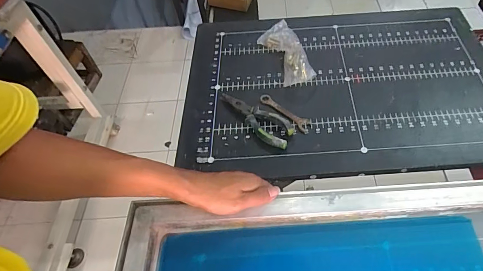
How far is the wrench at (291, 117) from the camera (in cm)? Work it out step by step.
Edges: (260, 95), (308, 130)
Physical size parallel to the image plane ≈ 10.4 cm
Size in pixels = √((308 − 260)² + (130 − 95)²) = 59 px
Focal length ≈ 330 px
Depth = focal length × physical size ÷ size in pixels = 330 × 10.4 ÷ 59 = 58.2 cm
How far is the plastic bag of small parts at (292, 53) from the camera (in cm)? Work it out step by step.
Edges: (271, 27), (305, 82)
Physical size parallel to the image plane ≈ 13.1 cm
Size in pixels = √((305 − 271)² + (82 − 27)²) = 65 px
Depth = focal length × physical size ÷ size in pixels = 330 × 13.1 ÷ 65 = 66.5 cm
